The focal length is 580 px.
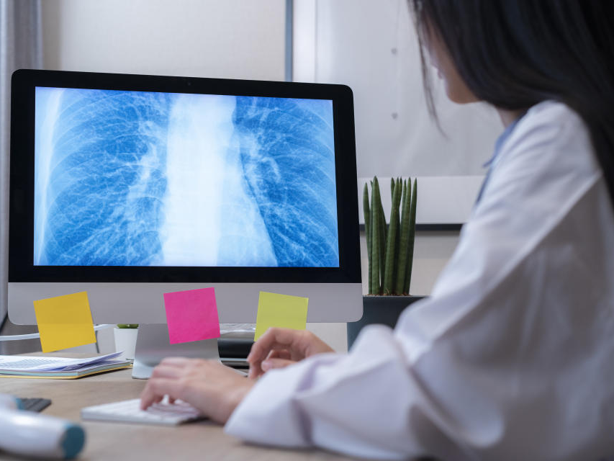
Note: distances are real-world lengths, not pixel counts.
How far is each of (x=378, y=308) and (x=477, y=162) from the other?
0.79 m

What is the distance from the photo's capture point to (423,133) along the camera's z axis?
1.68 m

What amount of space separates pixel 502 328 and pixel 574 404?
3.0 inches

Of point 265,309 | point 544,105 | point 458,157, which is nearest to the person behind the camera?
point 544,105

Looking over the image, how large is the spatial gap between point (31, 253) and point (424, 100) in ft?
3.88

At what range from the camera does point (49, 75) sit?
945 mm

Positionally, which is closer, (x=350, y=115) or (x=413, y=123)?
(x=350, y=115)

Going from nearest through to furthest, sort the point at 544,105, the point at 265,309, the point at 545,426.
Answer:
the point at 545,426, the point at 544,105, the point at 265,309

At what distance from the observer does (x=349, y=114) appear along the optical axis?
1.04 meters

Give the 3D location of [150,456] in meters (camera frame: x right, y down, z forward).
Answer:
(-0.12, 0.18, 0.46)

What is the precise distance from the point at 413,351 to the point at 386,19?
4.86 ft

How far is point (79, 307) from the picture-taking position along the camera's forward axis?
0.89 meters

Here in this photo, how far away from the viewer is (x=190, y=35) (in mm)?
1786

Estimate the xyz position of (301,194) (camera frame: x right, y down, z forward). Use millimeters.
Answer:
(-9, -62, 1003)

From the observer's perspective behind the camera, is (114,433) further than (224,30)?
No

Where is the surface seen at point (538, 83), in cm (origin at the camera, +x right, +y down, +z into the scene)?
(21, -14, 54)

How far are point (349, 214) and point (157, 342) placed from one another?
395 mm

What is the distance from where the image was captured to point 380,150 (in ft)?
5.55

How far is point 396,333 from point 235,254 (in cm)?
53

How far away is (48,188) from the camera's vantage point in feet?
3.05

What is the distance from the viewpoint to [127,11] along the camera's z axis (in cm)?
180

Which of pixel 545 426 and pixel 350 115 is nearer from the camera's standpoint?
pixel 545 426

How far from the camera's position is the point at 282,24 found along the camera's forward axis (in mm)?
1759
